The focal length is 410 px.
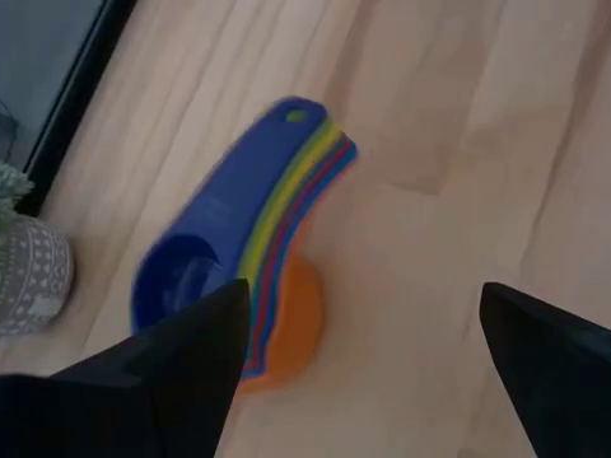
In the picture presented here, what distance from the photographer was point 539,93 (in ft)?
0.640

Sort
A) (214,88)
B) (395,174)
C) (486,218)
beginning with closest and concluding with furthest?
1. (486,218)
2. (395,174)
3. (214,88)

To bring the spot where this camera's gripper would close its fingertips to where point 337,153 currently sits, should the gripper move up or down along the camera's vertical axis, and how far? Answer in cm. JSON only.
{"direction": "up", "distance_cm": 5.4}

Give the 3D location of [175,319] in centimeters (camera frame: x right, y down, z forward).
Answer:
(-2.5, 1.8, 8.1)

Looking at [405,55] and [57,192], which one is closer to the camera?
[405,55]

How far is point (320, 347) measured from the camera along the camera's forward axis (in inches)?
8.49

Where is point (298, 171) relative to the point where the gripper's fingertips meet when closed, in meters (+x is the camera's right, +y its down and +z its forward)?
(-0.021, -0.045, 0.068)

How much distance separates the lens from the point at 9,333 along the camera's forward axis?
301mm

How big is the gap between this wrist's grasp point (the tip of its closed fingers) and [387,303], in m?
0.100

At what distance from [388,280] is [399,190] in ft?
0.161

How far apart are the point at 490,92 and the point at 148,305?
19.8cm

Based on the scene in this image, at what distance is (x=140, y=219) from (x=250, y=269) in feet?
0.590

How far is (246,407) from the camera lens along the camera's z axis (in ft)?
0.746

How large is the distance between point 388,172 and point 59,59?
0.361m

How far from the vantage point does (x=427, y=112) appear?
22.3 cm

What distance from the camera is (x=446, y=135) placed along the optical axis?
0.214 metres

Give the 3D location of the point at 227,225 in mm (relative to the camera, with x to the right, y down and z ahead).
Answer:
(-32, -1, 174)

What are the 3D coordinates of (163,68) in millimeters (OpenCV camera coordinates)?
(-119, -135, 357)

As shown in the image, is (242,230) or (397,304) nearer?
(242,230)

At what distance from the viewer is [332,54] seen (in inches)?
10.59

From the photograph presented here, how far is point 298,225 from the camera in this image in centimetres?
18.1

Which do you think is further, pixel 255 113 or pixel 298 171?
pixel 255 113

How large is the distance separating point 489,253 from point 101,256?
0.916ft

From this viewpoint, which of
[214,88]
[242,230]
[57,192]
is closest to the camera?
[242,230]

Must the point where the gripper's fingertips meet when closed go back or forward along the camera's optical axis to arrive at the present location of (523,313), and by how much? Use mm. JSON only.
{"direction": "back", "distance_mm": 24}

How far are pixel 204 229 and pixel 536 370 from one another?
137mm

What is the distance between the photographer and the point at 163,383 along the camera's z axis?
6.3 centimetres
